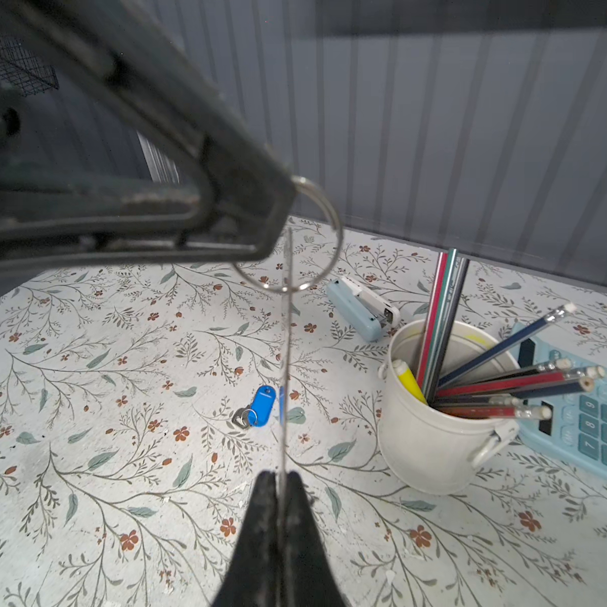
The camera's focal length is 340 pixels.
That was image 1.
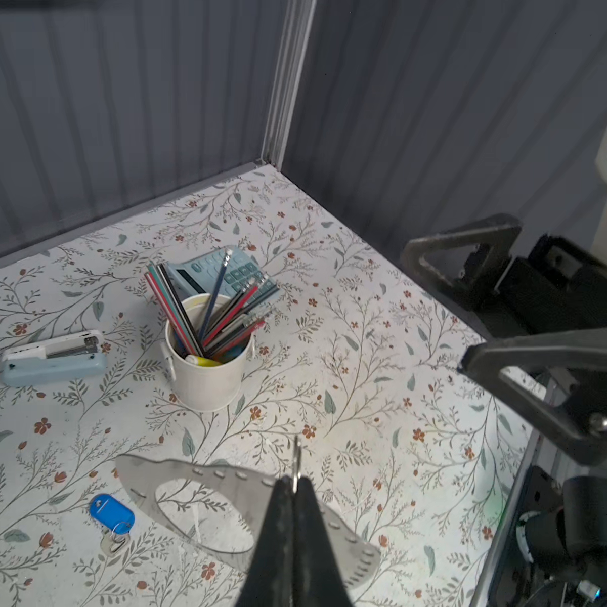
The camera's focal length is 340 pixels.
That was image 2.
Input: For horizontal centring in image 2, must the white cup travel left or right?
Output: right
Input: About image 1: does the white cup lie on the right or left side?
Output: right
